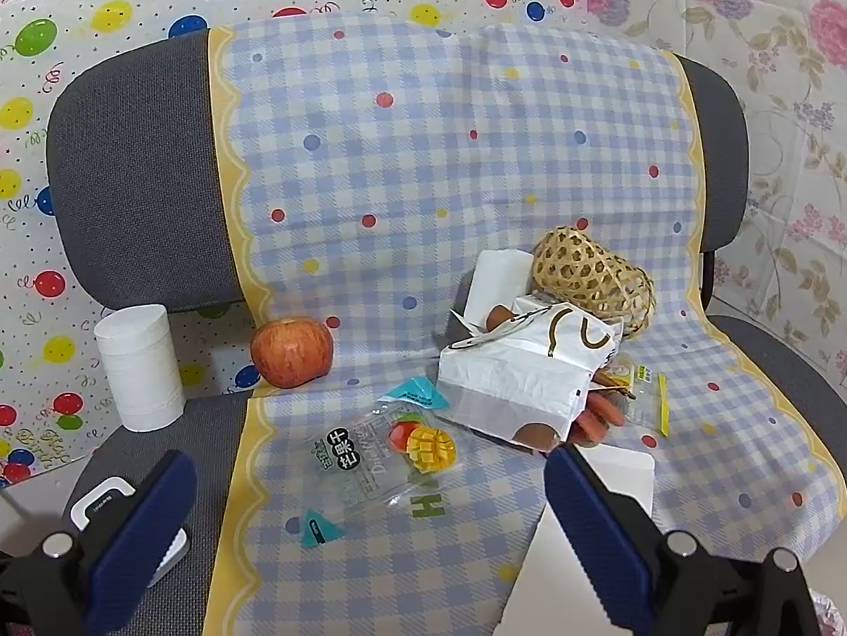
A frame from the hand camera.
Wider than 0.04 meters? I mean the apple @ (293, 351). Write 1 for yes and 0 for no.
1

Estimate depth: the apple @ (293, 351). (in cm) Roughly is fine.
40 centimeters

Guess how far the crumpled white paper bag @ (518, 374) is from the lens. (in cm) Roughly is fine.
31 centimeters

